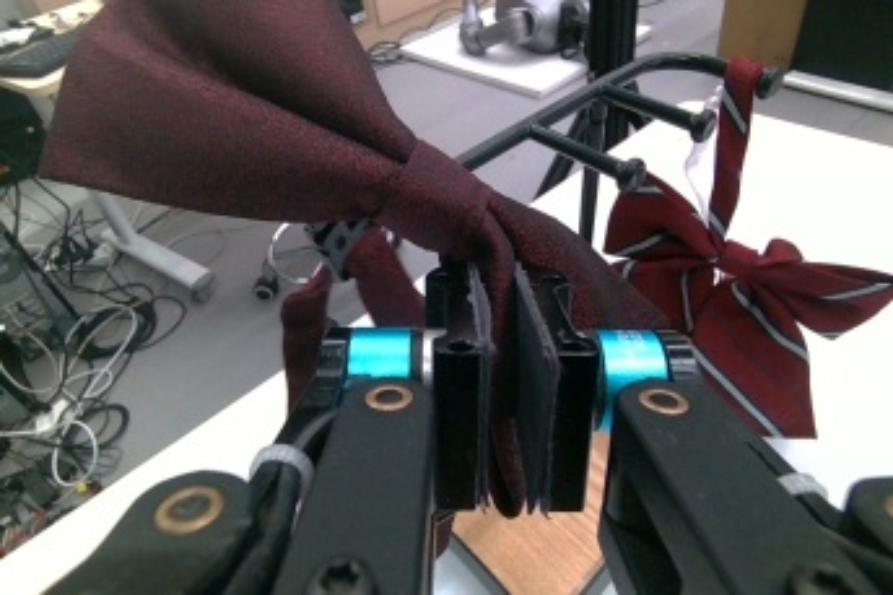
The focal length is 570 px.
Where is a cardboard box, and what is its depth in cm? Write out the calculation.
Position in the image: (743, 40)
Endpoints: (724, 7), (801, 20)
Apparent size = √((801 - 724)² + (20 - 7)²) = 78 px
Real size ≈ 25.6 cm
Depth = focal length · real size / apparent size = 570 · 25.6 / 78 = 187.1 cm
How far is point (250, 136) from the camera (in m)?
0.08
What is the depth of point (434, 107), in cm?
217.3
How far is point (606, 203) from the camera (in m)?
0.50
